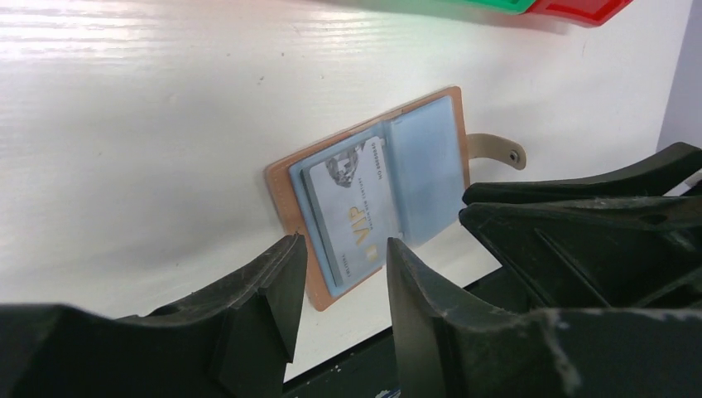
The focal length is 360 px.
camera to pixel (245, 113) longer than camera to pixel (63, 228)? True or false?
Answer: True.
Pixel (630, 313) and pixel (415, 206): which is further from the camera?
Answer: Of pixel (630, 313) and pixel (415, 206), the one with the larger depth is pixel (415, 206).
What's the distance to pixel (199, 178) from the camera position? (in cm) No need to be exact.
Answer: Along the camera's viewing axis, pixel (199, 178) is 18 centimeters out.
